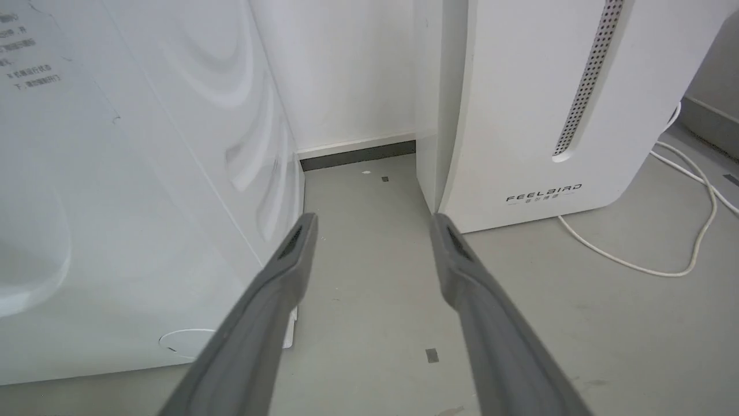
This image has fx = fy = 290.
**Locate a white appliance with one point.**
519,115

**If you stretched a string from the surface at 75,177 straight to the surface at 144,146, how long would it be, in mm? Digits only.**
60

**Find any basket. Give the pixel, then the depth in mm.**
Not found

